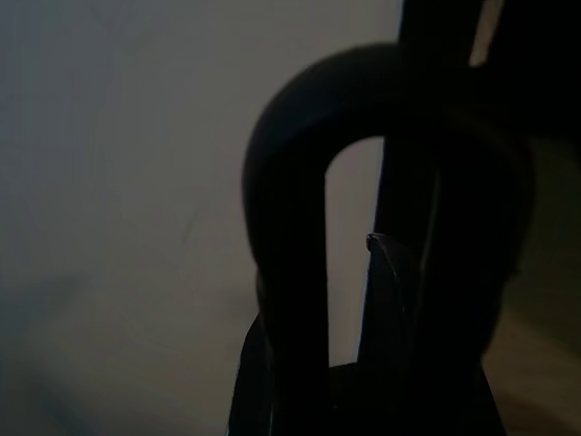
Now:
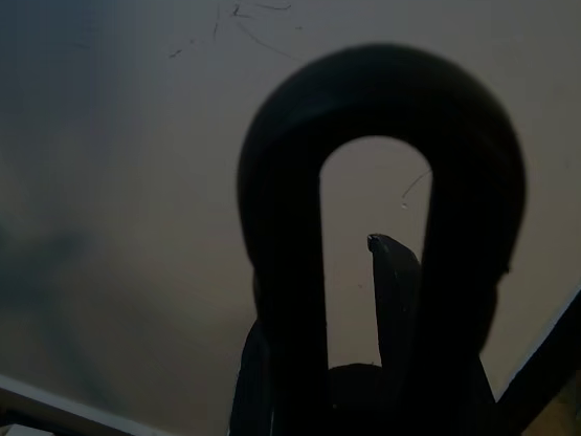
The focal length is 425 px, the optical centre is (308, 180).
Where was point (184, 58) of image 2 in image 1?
out of view
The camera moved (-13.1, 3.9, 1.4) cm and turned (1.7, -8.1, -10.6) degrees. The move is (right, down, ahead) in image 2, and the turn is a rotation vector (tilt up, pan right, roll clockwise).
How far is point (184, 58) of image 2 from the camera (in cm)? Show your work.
In image 1: out of view, so can't triangulate
Estimated depth ≈ 29.8 cm
